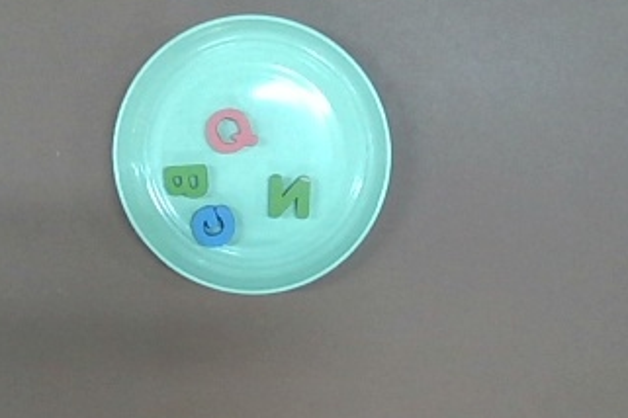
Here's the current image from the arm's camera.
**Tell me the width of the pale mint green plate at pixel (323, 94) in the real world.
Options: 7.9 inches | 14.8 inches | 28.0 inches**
7.9 inches

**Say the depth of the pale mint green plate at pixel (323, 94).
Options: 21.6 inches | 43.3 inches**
21.6 inches

